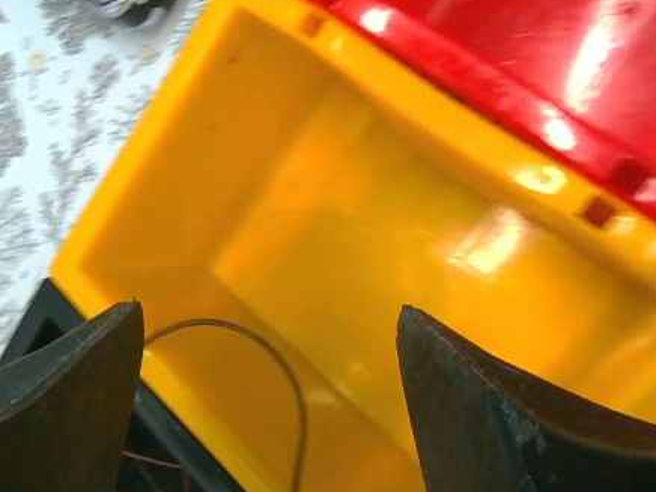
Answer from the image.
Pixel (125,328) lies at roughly 13.0 centimetres from the camera.
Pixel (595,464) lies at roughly 6.1 centimetres from the camera.
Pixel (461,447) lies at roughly 10.2 centimetres from the camera.
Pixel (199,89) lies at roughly 18.1 centimetres from the camera.
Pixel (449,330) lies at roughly 12.5 centimetres from the camera.
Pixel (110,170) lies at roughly 18.6 centimetres from the camera.
